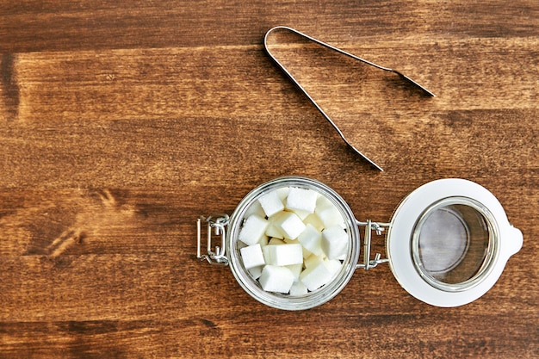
Question: Planning a pinch grasp on the pile of sugar cubes @ x=293, y=240: how wide is it in cm?
Answer: 6.8 cm

Question: What would you say the width of the jar rim @ x=288, y=299 is in cm?
Answer: 8.5 cm

Question: Work out how long the metal tongs @ x=344, y=53 is. Answer in cm.
Answer: 11.8 cm

